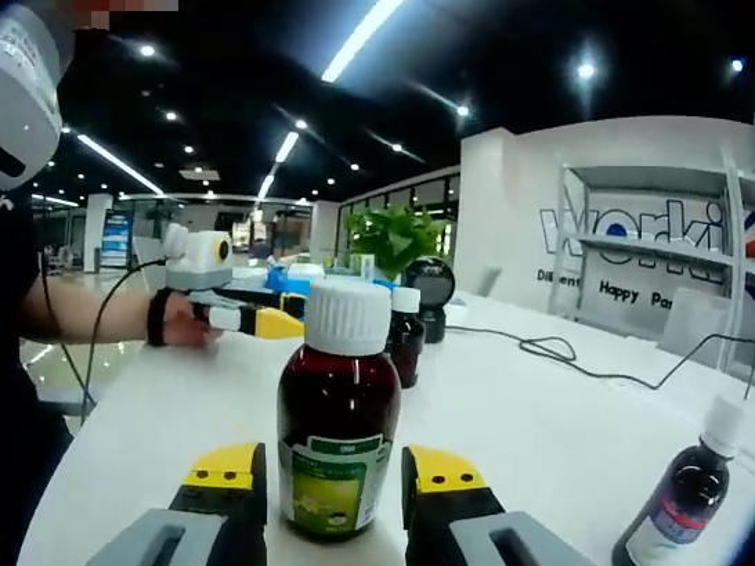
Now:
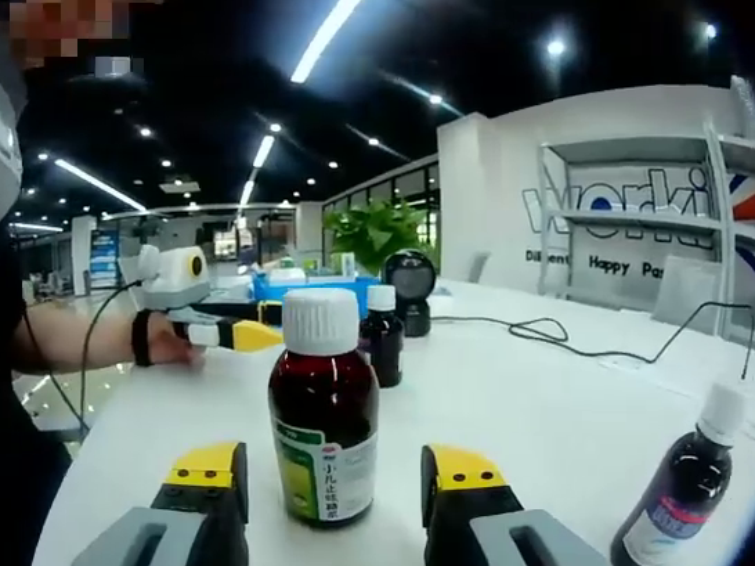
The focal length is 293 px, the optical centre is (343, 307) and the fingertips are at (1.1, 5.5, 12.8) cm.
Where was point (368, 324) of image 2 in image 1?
[392, 325]
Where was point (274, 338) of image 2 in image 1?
[297, 329]
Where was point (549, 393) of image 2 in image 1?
[557, 409]
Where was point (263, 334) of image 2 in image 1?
[287, 323]
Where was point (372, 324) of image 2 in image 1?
[395, 325]
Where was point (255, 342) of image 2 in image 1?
[277, 331]
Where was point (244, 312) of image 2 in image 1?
[267, 300]
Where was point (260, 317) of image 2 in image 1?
[282, 308]
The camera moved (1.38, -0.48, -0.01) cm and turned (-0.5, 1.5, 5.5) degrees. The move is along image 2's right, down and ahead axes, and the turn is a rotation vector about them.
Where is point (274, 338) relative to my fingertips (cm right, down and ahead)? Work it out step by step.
Match in image 1: (297, 329)
Lens distortion: too large to triangulate
Depth ≈ 26.2 cm
Right of the camera = (x - centre x) · depth / focal length = (274 - 343) · 26.2 / 293 = -6.2 cm
Down from the camera = (y - centre y) · depth / focal length = (338 - 307) · 26.2 / 293 = 2.8 cm
Offset = (right, down, depth) - fingertips = (-6.2, 2.8, 26.2) - (1.1, 5.5, 12.8) = (-7.3, -2.7, 13.4) cm
If I closed now, would that point be between the fingertips? no
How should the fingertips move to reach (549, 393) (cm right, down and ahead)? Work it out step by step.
Match in image 1: (557, 409)
Lens distortion: too large to triangulate
Depth ≈ 23.8 cm
Right of the camera ≈ 21.2 cm
Down from the camera ≈ 8.9 cm
Offset = (right, down, depth) - fingertips = (21.2, 8.9, 23.8) - (1.1, 5.5, 12.8) = (20.1, 3.4, 11.0) cm
If I closed now, would that point be between the fingertips? no
